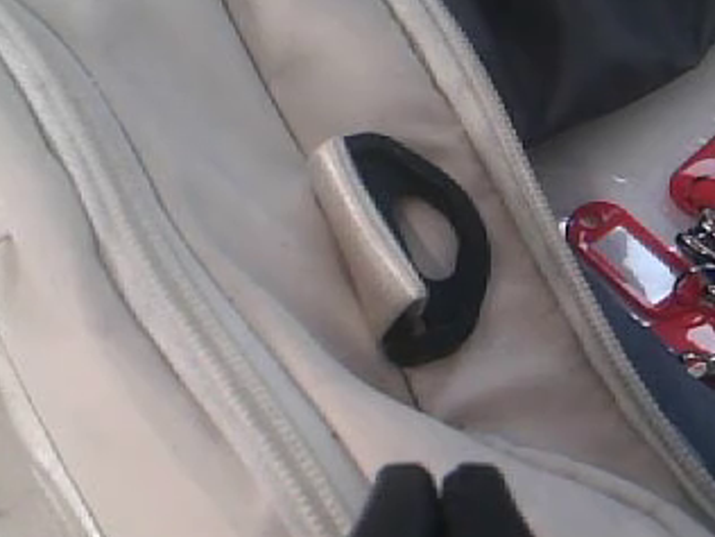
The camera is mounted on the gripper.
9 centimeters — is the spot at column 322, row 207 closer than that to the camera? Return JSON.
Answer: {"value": false}
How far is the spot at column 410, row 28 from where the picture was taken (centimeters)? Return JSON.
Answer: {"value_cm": 22.6}
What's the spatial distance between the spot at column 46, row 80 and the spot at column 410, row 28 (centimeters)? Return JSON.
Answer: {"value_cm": 7.2}
